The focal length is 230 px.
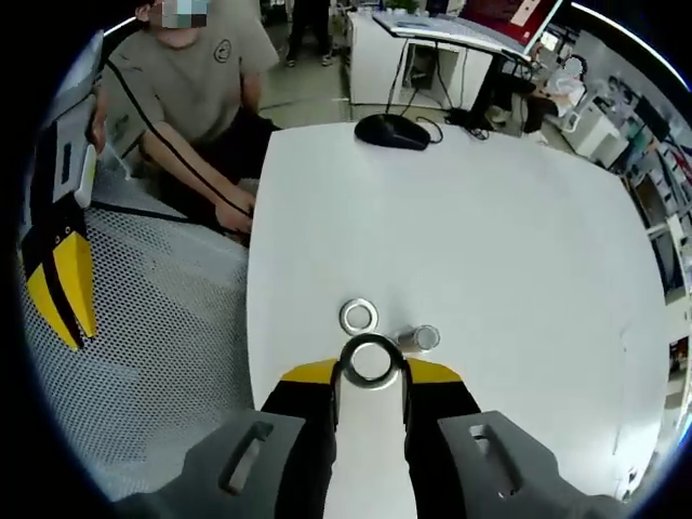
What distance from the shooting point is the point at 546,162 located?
13.43 inches

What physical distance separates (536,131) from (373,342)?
2.308 metres

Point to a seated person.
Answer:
(205, 87)

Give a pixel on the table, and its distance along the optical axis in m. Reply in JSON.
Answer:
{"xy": [488, 237], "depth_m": 0.254}

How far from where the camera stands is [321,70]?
2.218 meters

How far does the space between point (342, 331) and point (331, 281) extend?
0.166 ft

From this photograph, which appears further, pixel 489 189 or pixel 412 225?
pixel 489 189

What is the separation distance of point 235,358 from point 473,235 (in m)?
0.313

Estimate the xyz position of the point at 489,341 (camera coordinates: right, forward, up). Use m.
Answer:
(0.133, 0.203, -0.087)

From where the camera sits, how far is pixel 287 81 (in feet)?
6.848

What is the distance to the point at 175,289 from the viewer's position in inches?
6.15

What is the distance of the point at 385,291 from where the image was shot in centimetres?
22.3

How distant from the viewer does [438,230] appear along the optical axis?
254 millimetres

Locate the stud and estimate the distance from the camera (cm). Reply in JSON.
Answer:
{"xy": [417, 340], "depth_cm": 14.1}

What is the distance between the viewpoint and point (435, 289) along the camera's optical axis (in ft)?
0.739

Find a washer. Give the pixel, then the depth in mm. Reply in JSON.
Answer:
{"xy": [370, 360], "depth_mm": 195}

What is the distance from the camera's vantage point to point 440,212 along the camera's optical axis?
0.867 feet

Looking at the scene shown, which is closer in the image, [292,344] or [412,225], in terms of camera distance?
[292,344]

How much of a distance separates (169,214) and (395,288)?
0.226 metres

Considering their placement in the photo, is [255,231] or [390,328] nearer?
[390,328]

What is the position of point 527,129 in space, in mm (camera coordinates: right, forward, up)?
(1481, 1403, 1170)
